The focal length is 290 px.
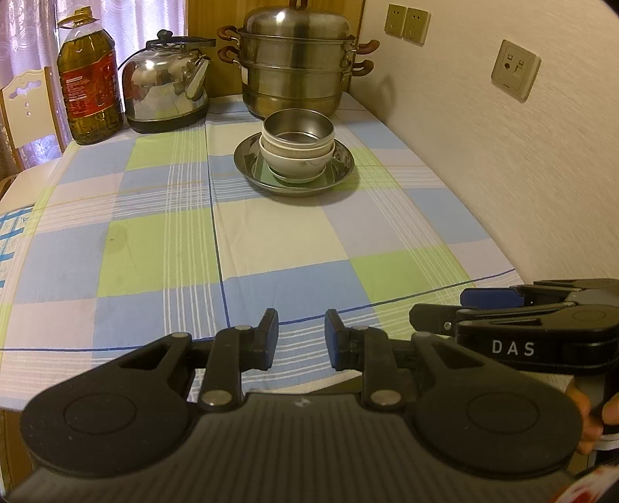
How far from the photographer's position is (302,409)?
5.7 centimetres

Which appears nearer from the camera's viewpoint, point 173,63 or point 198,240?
point 198,240

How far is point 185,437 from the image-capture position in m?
0.045

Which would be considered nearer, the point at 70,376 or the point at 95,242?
the point at 70,376

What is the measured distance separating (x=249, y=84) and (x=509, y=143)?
0.566 meters

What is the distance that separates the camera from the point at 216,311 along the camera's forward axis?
324 millimetres

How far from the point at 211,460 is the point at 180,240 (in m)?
0.388

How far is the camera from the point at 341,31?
50.7cm

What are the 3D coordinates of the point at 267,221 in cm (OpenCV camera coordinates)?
(-5.2, -3.7, 42.9)

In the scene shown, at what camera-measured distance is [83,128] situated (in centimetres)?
51.0

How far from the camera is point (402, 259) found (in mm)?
401

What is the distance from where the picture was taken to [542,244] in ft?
1.155

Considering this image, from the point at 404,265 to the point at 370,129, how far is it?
0.440 meters

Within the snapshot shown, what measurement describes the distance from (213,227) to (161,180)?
16.8 cm

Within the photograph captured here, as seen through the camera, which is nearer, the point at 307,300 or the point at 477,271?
the point at 307,300

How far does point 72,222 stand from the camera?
384mm

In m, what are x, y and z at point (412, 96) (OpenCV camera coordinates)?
(0.266, -0.360, 0.595)

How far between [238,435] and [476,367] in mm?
66

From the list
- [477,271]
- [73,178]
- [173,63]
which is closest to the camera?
[477,271]

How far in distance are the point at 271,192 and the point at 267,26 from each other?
1.239 ft

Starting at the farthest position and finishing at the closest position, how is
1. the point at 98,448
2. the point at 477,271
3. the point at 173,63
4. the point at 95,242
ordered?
the point at 173,63 > the point at 477,271 > the point at 95,242 > the point at 98,448

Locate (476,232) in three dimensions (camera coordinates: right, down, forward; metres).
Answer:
(0.319, -0.024, 0.461)

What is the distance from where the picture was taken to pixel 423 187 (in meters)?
0.534
